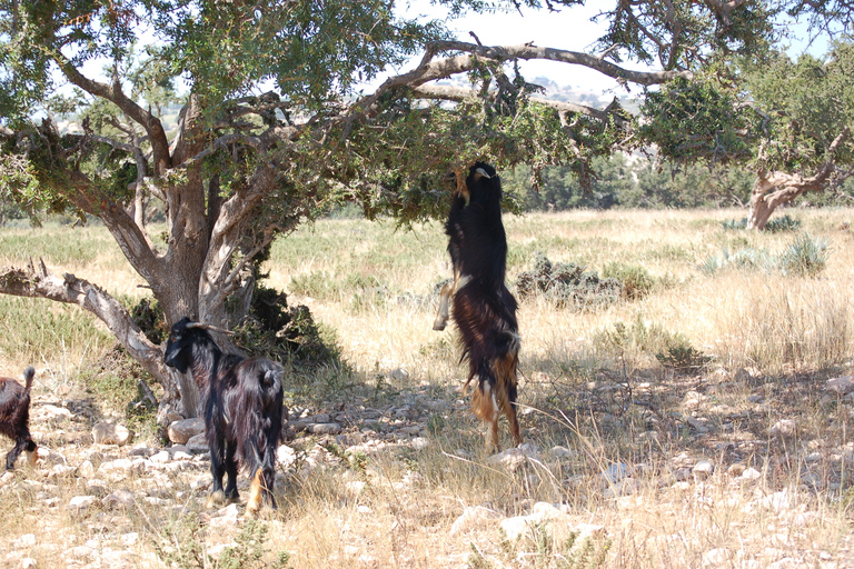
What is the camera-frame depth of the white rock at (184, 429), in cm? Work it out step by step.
Opposite edges: (167, 434), (205, 428)
Real size across the line of sight ≈ 37.2 cm
Size in pixels = √((205 − 167)² + (434 − 428)²) = 38 px
Focal length ≈ 1360 px
Depth = focal length × real size / size in pixels = 1360 × 37.2 / 38 = 1331.4 cm
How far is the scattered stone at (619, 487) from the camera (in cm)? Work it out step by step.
Opposite edges: (603, 492), (638, 483)
Real size across the line of sight ≈ 24.2 cm
Size in pixels = √((638 − 603)² + (492 − 483)²) = 36 px
Depth = focal length × real size / size in pixels = 1360 × 24.2 / 36 = 914.2 cm
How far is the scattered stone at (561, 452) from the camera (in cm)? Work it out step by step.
Opposite edges: (549, 450), (576, 455)
Real size across the line of sight ≈ 22.4 cm
Size in pixels = √((576 − 549)² + (455 − 450)²) = 27 px
Depth = focal length × real size / size in pixels = 1360 × 22.4 / 27 = 1128.3 cm
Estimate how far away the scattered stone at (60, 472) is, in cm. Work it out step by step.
Opposite edges: (47, 472), (77, 469)
Real size across the line of sight ≈ 24.1 cm
Size in pixels = √((77 − 47)² + (472 − 469)²) = 30 px
Depth = focal length × real size / size in pixels = 1360 × 24.1 / 30 = 1092.5 cm
